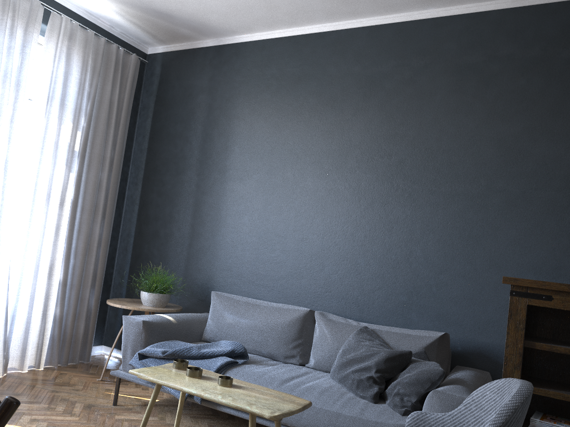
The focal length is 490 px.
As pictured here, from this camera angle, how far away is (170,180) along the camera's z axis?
4.53m

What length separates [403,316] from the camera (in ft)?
11.0

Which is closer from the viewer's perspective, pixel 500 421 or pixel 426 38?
pixel 500 421

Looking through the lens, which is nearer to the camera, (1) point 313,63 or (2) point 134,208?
(1) point 313,63

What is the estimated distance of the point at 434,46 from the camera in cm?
348

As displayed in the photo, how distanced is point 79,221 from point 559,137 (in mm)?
3633

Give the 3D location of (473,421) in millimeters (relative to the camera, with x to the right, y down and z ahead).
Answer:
(696, 739, 1824)

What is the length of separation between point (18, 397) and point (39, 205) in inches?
55.0

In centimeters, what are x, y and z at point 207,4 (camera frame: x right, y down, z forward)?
(-60, -169, 385)

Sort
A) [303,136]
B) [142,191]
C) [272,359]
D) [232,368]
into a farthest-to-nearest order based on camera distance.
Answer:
[142,191] > [303,136] > [272,359] > [232,368]

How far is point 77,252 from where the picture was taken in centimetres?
415

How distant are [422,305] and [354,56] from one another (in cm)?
192

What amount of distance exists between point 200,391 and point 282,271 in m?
1.92

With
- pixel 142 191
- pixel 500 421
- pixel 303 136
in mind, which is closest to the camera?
pixel 500 421

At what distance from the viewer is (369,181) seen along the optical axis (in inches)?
141

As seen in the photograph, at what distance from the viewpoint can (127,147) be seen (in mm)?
4759

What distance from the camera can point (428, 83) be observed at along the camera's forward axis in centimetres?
347

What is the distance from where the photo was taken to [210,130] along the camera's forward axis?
14.4ft

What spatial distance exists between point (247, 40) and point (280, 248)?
1856 millimetres

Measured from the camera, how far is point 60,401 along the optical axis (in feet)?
10.6

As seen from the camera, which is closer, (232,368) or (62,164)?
(232,368)

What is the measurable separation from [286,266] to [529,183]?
1.79 m

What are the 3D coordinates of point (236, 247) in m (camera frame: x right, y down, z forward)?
(-0.40, 0.21, 4.08)
